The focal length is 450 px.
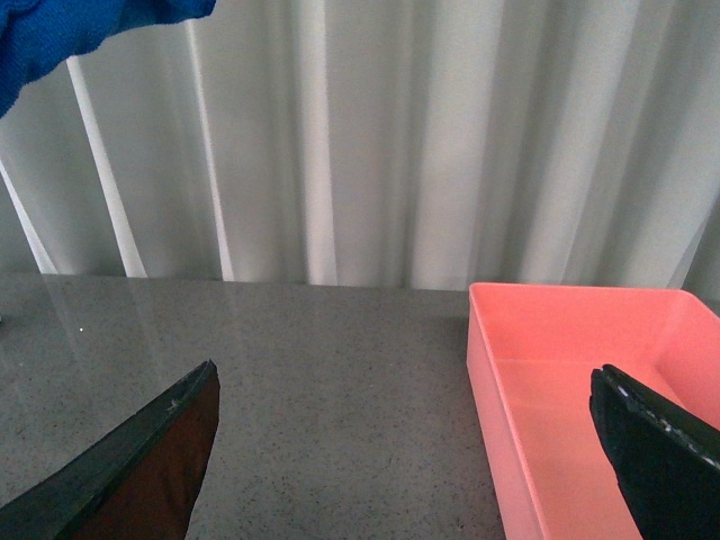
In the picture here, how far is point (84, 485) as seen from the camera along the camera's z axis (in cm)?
6.3

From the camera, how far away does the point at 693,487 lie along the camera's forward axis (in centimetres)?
7.2

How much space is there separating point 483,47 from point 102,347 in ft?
1.97

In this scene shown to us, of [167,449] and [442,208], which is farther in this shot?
[442,208]

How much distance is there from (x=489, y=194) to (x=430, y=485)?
0.41 meters

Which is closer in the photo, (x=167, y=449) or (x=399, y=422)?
(x=167, y=449)

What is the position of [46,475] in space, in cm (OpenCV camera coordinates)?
(-29.1, 18.6, 41.2)

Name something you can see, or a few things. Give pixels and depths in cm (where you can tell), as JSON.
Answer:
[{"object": "pink bin", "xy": [585, 384]}, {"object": "desktop", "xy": [327, 384], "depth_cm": 51.6}]

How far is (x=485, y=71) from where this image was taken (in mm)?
536

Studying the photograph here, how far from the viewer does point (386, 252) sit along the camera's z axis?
27.93 inches

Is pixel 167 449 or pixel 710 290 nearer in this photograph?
pixel 167 449

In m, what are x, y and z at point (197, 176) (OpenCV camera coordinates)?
(-0.253, -0.155, 0.696)

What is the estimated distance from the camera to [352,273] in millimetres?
706

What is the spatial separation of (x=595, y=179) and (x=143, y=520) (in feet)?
2.15

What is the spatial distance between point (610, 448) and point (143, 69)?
68.0 centimetres

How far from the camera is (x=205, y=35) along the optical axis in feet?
1.74

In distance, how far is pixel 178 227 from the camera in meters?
0.72

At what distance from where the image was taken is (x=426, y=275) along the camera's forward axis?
0.70 m
